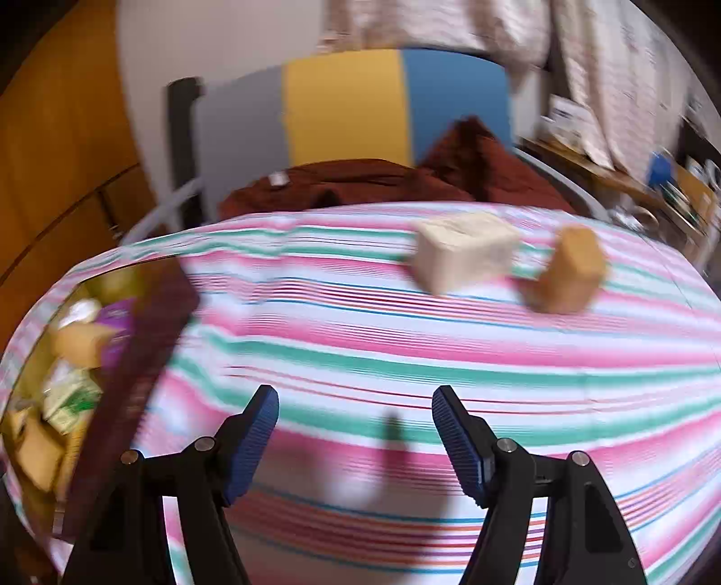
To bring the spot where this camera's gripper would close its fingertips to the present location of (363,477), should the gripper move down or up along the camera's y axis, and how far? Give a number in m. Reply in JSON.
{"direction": "down", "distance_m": 0.051}

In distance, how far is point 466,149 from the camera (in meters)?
0.587

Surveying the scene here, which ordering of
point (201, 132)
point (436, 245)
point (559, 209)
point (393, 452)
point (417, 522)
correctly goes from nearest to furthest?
point (417, 522) < point (393, 452) < point (436, 245) < point (559, 209) < point (201, 132)

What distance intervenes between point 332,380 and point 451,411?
0.100 m

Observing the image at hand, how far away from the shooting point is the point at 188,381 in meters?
0.181

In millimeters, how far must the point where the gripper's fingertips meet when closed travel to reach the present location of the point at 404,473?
56

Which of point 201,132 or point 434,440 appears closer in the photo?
point 434,440

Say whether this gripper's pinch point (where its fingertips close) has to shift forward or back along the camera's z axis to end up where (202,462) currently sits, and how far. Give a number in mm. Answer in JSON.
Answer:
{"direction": "back", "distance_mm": 67}

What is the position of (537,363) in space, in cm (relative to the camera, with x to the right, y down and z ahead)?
(13.5, 3.6, 17.0)

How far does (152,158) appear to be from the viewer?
3.109 ft

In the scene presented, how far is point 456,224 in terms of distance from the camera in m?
0.221

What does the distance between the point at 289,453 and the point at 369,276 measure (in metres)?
0.168

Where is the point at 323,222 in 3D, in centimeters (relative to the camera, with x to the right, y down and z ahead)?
(-3.9, -11.8, 34.0)

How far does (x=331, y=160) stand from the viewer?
2.521 feet

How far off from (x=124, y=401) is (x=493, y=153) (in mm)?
790

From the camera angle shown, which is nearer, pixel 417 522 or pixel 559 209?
pixel 417 522

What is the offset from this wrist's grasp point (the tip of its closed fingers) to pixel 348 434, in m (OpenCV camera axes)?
(-0.004, 0.033, 0.021)

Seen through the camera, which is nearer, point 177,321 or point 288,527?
point 288,527

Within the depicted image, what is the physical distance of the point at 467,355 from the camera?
0.183 m

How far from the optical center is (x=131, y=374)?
148 millimetres

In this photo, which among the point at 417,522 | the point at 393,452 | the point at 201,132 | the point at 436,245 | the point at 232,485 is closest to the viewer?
the point at 232,485

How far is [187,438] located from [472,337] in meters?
0.217

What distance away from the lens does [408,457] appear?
0.137 m

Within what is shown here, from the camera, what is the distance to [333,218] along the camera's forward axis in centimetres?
34.4

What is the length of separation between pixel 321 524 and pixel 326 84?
38.10 inches

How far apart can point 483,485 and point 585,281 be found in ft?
0.620

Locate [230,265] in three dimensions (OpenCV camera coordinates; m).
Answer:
(-0.140, -0.055, 0.289)
